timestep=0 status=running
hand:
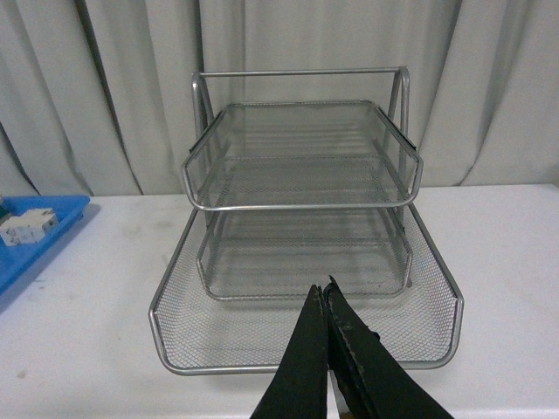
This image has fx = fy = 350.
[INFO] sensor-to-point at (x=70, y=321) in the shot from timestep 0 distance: 17.1in
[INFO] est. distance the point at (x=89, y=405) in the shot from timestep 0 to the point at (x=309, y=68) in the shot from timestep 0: 21.7in
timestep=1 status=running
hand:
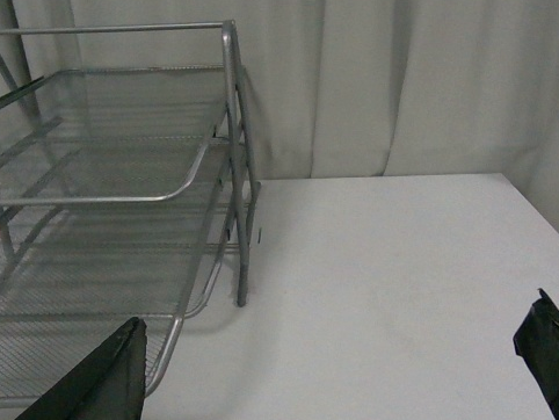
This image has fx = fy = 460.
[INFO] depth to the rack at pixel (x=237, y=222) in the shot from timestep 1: 20.7in
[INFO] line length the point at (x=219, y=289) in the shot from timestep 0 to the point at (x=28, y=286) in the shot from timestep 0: 10.9in
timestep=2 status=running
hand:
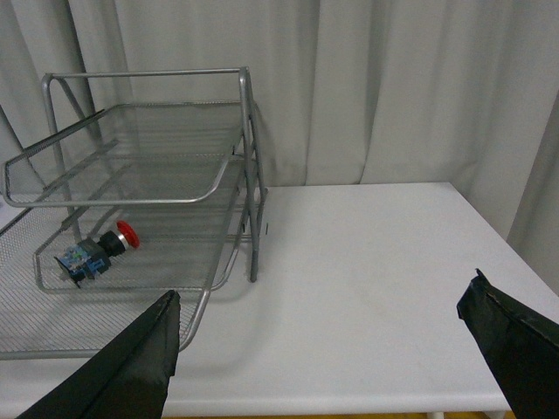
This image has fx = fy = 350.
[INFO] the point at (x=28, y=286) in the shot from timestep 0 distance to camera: 19.3in
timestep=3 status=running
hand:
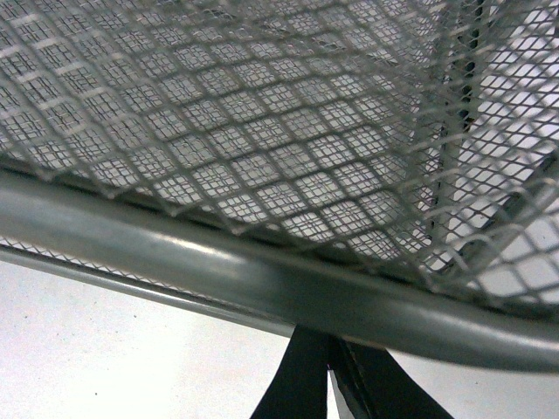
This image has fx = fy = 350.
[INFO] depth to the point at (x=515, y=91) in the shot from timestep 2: 22.5in
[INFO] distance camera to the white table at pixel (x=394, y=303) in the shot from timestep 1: 19.0in
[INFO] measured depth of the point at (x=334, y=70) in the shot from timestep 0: 21.9in
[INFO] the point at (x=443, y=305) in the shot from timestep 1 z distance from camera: 18.8in
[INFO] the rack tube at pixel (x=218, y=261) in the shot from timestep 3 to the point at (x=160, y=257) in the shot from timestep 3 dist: 0.4in
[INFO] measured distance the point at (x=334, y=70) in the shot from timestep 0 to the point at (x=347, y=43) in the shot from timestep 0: 1.9in
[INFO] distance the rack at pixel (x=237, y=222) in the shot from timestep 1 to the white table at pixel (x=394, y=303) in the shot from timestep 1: 7.6in
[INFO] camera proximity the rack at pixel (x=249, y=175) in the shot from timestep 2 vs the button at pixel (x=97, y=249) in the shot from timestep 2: The button
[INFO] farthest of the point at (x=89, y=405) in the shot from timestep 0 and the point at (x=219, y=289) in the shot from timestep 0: The point at (x=219, y=289) in the shot from timestep 0
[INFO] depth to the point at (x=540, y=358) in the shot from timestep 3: 2.5in
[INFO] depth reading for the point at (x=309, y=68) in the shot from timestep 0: 22.8in
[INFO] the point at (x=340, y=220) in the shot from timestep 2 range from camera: 23.9in
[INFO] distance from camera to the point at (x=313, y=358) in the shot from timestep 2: 14.8in
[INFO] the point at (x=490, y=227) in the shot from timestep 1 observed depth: 23.6in
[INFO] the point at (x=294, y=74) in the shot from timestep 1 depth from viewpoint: 24.9in
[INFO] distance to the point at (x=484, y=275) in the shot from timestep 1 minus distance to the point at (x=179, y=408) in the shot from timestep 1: 5.6in
